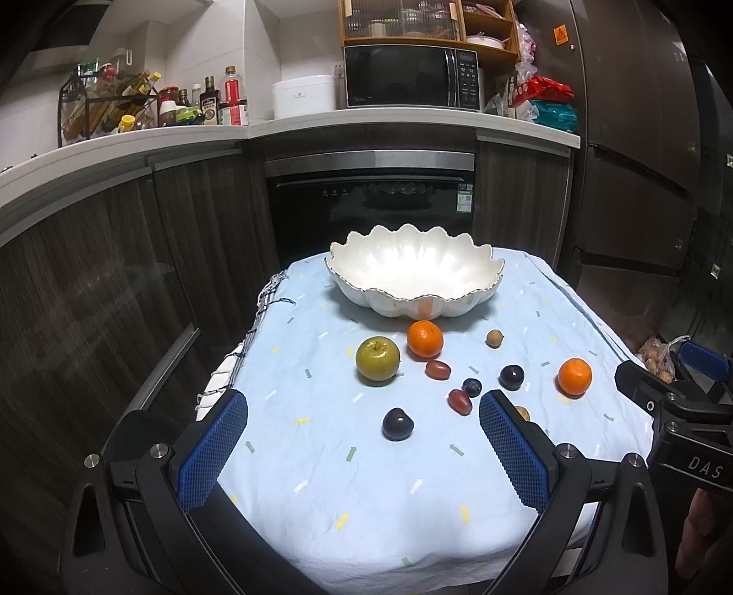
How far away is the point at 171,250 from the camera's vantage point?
41.0 cm

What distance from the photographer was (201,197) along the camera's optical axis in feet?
1.59

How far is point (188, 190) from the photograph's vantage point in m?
0.43

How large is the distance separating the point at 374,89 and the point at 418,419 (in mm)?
908

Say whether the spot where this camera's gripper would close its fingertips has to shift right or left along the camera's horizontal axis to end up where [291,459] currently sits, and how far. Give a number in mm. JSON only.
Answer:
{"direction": "left", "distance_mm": 64}

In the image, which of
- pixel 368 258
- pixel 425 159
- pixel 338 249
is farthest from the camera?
pixel 425 159

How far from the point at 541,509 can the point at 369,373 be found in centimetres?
23.5

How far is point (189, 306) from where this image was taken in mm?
479

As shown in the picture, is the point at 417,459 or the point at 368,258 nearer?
the point at 417,459

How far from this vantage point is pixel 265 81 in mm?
730

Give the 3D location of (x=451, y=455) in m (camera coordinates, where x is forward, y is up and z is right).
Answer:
(0.216, -0.126, 0.078)

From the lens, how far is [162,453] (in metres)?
0.06

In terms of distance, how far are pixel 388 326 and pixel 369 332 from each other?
0.095 ft

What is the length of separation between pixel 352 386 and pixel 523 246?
0.74m

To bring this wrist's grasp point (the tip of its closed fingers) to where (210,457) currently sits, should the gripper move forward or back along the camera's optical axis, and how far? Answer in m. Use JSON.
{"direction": "back", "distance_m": 0.057}

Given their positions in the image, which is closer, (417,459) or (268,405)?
(417,459)

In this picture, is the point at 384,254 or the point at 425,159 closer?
the point at 384,254

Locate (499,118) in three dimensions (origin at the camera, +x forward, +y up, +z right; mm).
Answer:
(520, 490, 346)

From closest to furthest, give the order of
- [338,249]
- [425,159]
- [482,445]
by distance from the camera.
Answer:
[482,445], [338,249], [425,159]

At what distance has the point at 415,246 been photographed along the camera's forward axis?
0.54 m

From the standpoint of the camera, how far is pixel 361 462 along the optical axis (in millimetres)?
218

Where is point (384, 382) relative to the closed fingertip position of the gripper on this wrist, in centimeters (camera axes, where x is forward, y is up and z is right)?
(17.0, -4.2, 2.4)

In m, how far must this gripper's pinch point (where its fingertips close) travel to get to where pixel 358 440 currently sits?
0.14

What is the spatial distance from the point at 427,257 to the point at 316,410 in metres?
0.37

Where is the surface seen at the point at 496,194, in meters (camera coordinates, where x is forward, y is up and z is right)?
(0.669, 0.330, 0.374)

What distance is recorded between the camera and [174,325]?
43.2 cm

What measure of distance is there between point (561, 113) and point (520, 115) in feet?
0.55
